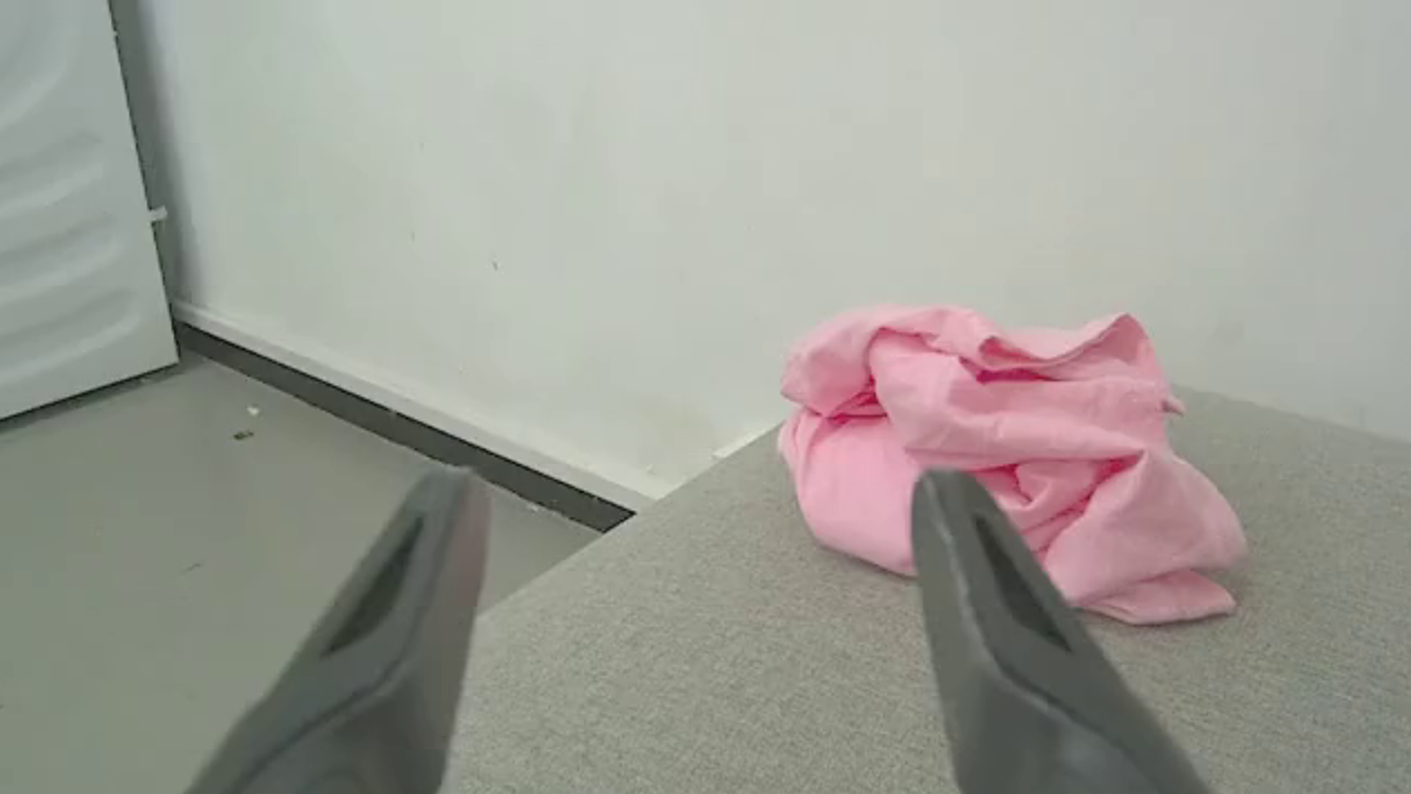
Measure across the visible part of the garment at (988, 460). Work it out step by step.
Actual span ≈ 15.0 cm
Opposite edges: (784, 451), (1198, 471)
Span in the image = √((1198 - 784)² + (471 - 451)²) = 414 px
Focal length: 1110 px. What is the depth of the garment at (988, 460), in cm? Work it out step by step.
Depth = focal length · actual span / span in the image = 1110 · 15.0 / 414 = 40.2 cm
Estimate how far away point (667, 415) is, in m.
1.055
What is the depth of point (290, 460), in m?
1.319
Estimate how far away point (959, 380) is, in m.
0.364
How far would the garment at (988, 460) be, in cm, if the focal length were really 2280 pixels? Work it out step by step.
Depth = focal length · actual span / span in the image = 2280 · 15.0 / 414 = 82.6 cm
